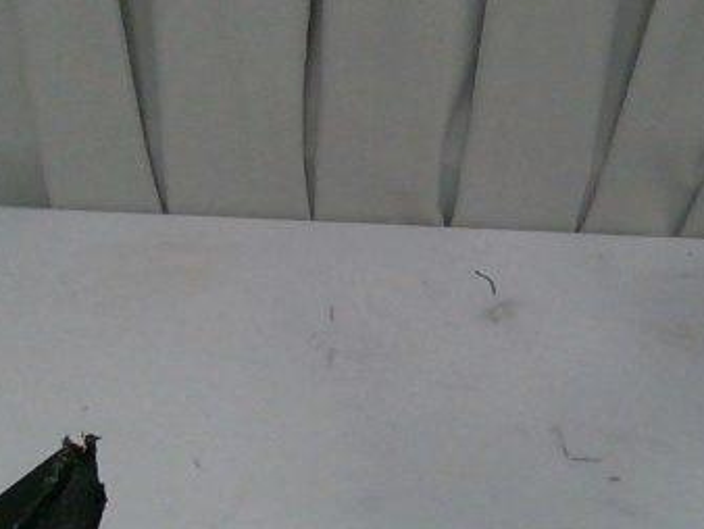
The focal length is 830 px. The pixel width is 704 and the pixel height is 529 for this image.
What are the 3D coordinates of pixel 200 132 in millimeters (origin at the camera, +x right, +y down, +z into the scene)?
(-117, -102, 643)

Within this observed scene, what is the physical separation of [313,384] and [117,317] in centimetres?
15.1

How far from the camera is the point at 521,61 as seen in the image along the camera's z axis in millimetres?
599

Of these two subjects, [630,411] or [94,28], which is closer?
[630,411]

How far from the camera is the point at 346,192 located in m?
0.681

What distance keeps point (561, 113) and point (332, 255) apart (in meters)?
0.205

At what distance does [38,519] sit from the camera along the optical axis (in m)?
0.082

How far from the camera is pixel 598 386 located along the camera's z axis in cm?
52.8

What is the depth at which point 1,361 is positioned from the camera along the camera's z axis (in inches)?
20.71

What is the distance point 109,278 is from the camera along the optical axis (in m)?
0.614

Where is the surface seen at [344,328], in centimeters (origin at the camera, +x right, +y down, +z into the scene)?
(-0.5, 4.4, 57.1)

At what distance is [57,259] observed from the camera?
0.635m

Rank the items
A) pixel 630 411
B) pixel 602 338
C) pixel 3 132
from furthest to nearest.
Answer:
pixel 3 132
pixel 602 338
pixel 630 411

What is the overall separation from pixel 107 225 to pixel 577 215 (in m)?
0.388

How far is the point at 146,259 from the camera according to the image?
2.098ft

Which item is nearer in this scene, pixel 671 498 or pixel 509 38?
pixel 671 498

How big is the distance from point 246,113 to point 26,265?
7.95 inches

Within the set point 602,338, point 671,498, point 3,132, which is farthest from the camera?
point 3,132

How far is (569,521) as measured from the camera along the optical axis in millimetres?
428

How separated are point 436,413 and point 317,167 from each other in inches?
9.74

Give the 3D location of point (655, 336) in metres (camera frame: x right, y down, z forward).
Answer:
(0.211, 0.050, 0.576)

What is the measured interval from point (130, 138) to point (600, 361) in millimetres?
387

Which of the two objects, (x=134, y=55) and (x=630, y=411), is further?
(x=134, y=55)
